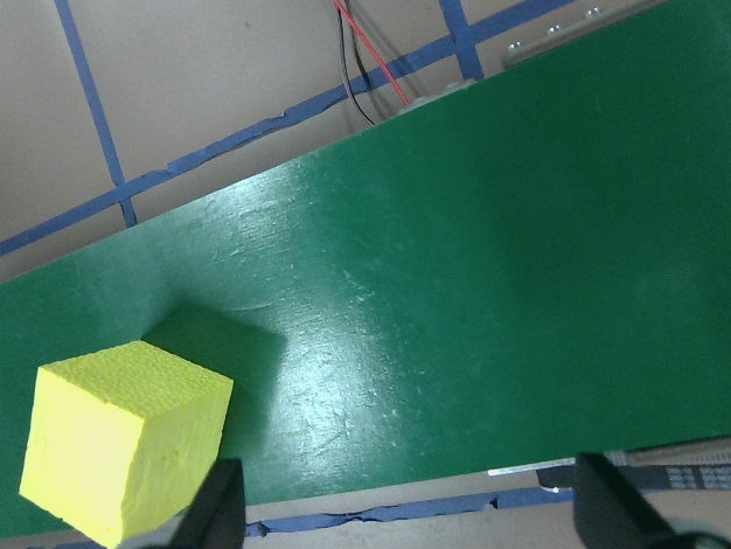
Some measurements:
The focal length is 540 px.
| the spot at pixel (378, 450) depth (from camera) (millimeters) | 237 |
| camera depth of the spot at pixel (565, 115) (millimeters) | 196 |
| the spot at pixel (460, 264) distance to camera (millimeters) | 216 |
| the spot at pixel (563, 387) distance from viewpoint (millimeters) | 206 |
| real distance the spot at pixel (540, 368) to the spot at pixel (378, 450) (millimeters) | 79 |
| the spot at pixel (606, 83) observed depth (millimeters) | 190 |
| camera depth of the spot at pixel (359, 244) (millimeters) | 230 |
| depth at the spot at pixel (540, 368) (millimeters) | 209 |
